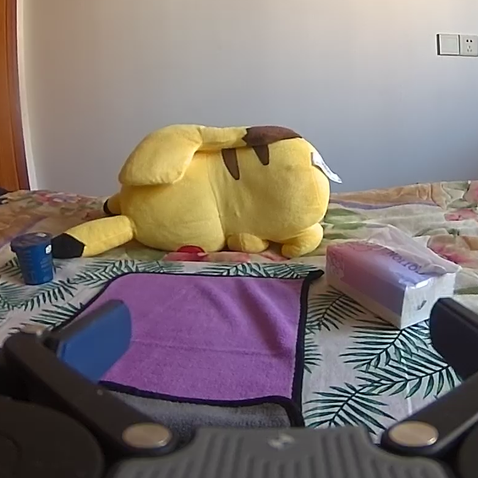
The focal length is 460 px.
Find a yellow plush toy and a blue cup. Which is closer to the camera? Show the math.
Yellow plush toy: at (210, 188), depth: about 77.5 cm
Blue cup: at (33, 249), depth: about 58.5 cm
Depths: 58.5 < 77.5
Answer: blue cup
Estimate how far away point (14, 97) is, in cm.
176.6
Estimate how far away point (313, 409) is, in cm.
35.7
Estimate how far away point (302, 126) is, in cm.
176.3
